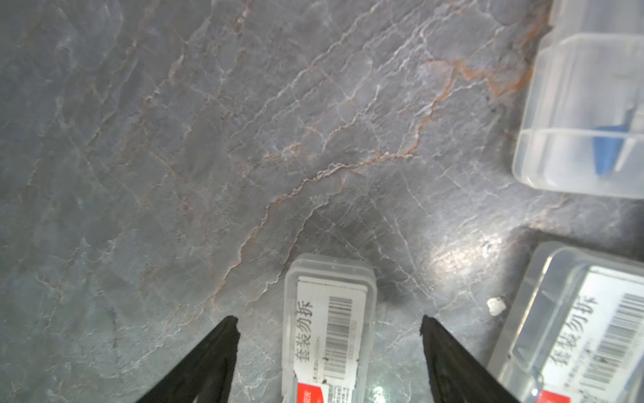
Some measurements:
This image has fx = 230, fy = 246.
Q: The point at (77, 384): more than 3 inches from the lens or not? Reply YES or NO.
A: YES
Q: Along the viewing direction, how far away is the point at (65, 40) in inches?
A: The point at (65, 40) sits about 4.2 inches away.
Q: I'm checking: the point at (323, 192) further than 3 inches from the camera? Reply YES or NO.
A: YES
Q: What's the 3D distance the point at (323, 192) to the point at (65, 40) in inches?
A: Roughly 5.5 inches.
Q: Taking depth into account, what's the distance between the point at (413, 319) and the point at (418, 223) in inches?
A: Best guess: 1.8 inches.
Q: How far does the camera sit from the point at (413, 319) in inches?
A: Approximately 4.4 inches.
